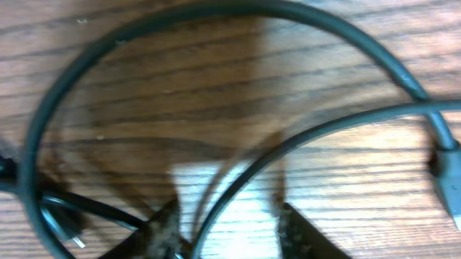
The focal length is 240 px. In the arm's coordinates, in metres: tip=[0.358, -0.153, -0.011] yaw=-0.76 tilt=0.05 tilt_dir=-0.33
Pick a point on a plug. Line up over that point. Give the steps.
Plug: at (445, 162)
Spot straight below the gripper: (228, 210)
Gap right in the picture ≈ 0.077 m
Gap up in the picture ≈ 0.026 m
Picture right, in the arm's axes = (cos(yaw), sin(yaw)) = (cos(-0.76), sin(-0.76)) = (0.725, -0.689)
Picture up, in the arm's axes = (-sin(yaw), cos(yaw)) = (0.689, 0.725)
Move = gap right × picture right + gap up × picture up = 0.077 × (0.725, -0.689) + 0.026 × (0.689, 0.725) = (0.074, -0.034) m
Goal = tip + move = (0.358, -0.153) + (0.074, -0.034) = (0.432, -0.187) m
Length of the move = √(0.074² + (-0.034)²) = 0.081 m
Lined up before the move (within 0.02 m)? 0.081 ≥ 0.02, so no
